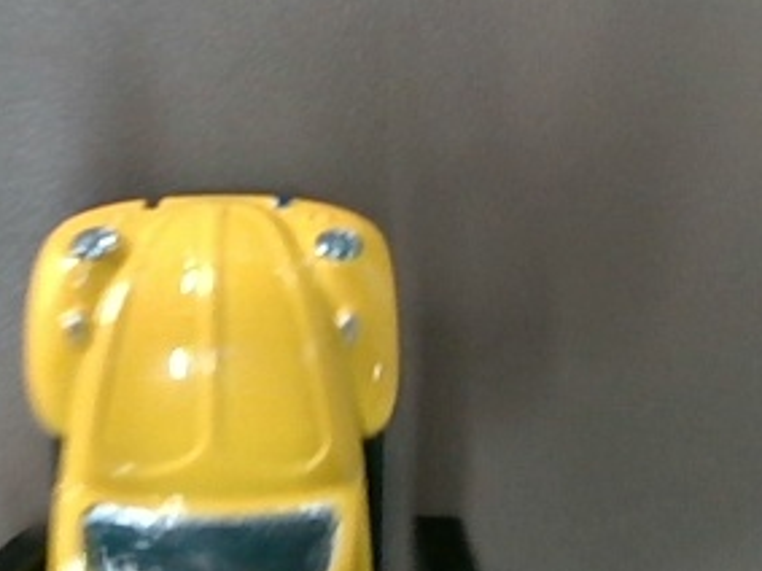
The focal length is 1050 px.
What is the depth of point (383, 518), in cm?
15.2
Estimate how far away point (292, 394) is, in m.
0.119
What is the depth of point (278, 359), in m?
0.120
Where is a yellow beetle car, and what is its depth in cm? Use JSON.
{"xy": [208, 332], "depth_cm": 12.0}
